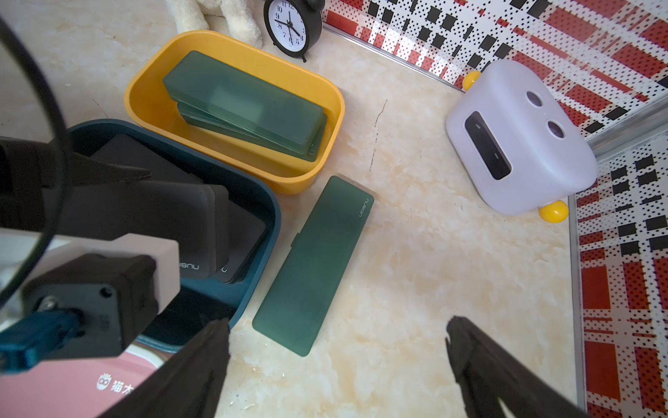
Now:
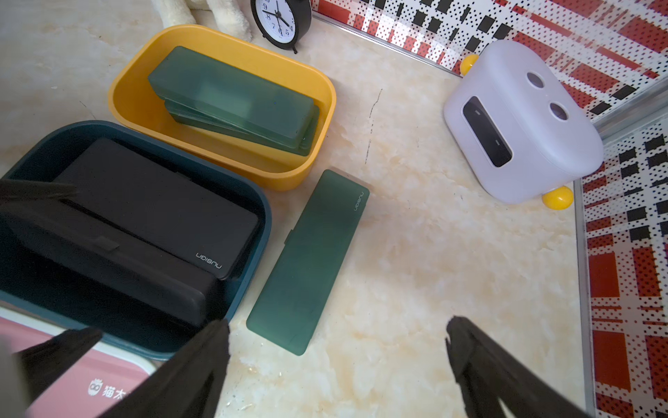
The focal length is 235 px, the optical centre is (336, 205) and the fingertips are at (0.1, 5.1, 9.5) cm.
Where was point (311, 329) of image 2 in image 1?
[315, 331]
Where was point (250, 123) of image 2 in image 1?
[261, 128]
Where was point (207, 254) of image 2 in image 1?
[215, 258]
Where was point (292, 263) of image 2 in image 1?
[298, 266]
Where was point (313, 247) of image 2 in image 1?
[319, 251]
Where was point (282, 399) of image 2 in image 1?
[285, 399]
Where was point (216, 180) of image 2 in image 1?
[228, 181]
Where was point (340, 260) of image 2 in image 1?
[344, 264]
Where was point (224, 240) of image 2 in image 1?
[229, 244]
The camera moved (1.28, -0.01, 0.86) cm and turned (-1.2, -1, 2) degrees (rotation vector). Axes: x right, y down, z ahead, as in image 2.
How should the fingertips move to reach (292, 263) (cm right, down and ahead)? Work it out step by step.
In image 1: (298, 266)
Lens distortion: small
Without the rotation = (298, 266) rotated by (1.2, 1, -2) degrees = (304, 262)
Shift in x = 304 − 292 = 12 px
Pixels from centre = 304 − 336 = -32 px
Depth = (focal length × move right − pixels from centre × move ahead) ÷ shift = (235 × 1.28 − (-32) × 0.86) ÷ 12 = (300.8 − (-27.52)) ÷ 12 = 328.32 ÷ 12 = 27.4 cm
Right of the camera ≈ -5.1 cm
Down from the camera ≈ 6.3 cm
From the fingertips = (right, down, depth) − fingertips = (-5.1, 6.3, 27.4) − (0.1, 5.1, 9.5) = (-5.2, 1.2, 17.9) cm
Between the fingers? no
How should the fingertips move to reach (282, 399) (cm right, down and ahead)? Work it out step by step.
In image 1: (285, 399)
Lens distortion: small, but non-square pixels can throw off triangulation
Depth by eye ≈ 24.6 cm
Right of the camera ≈ -5.6 cm
Down from the camera ≈ 19.0 cm
From the fingertips = (right, down, depth) − fingertips = (-5.6, 19.0, 24.6) − (0.1, 5.1, 9.5) = (-5.7, 13.9, 15.1) cm
Between the fingers? no
